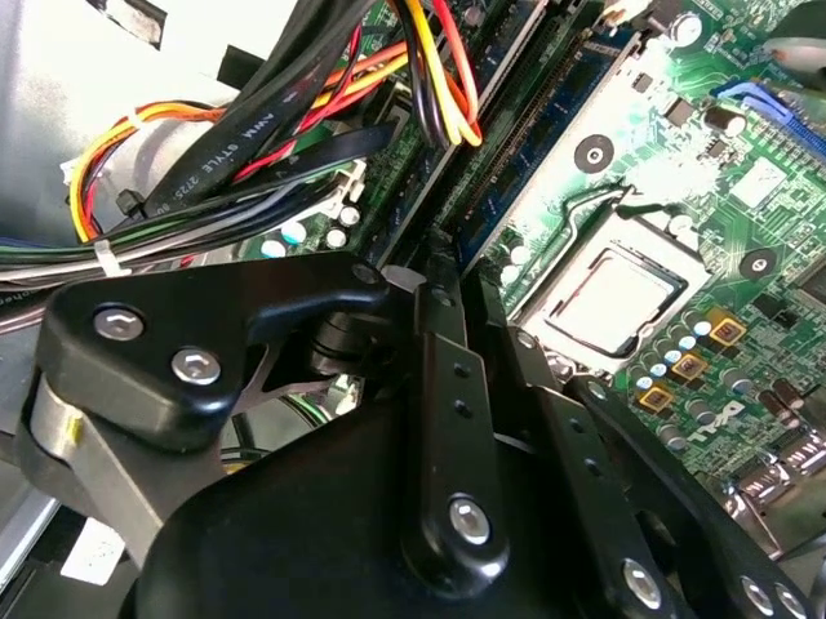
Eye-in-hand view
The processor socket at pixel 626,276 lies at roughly 0.17 metres from the camera.
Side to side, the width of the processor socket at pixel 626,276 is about 0.05 metres.
